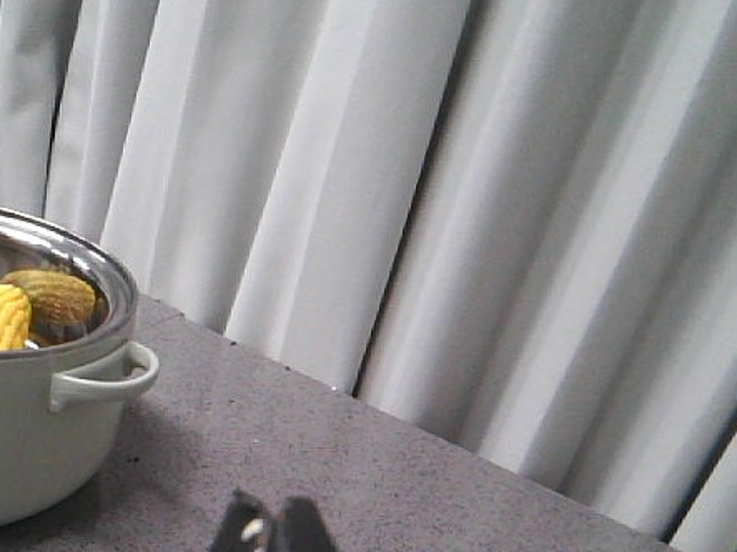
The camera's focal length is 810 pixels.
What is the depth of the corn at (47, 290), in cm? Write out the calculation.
Actual size ≈ 3.7 cm
Endpoints: (44, 321), (50, 272)
Apparent size = √((50 - 44)² + (321 - 272)²) = 49 px
Distance from the camera = focal length · actual size / apparent size = 810 · 3.7 / 49 = 61.2 cm
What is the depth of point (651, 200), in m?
0.651
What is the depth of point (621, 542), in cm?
68.1
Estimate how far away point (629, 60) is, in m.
0.658
